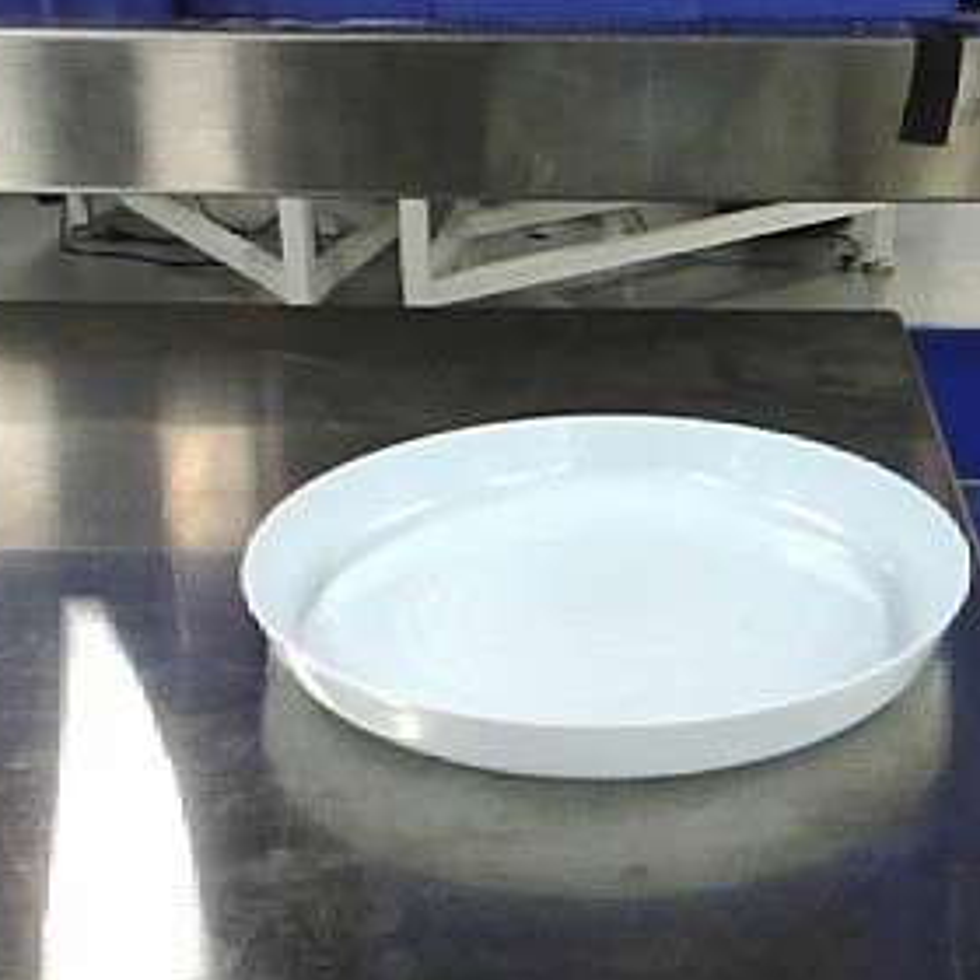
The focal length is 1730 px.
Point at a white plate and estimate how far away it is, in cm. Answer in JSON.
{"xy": [544, 593], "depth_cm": 46.8}
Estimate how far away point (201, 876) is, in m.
0.358
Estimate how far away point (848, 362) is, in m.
0.620
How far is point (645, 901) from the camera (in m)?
0.352
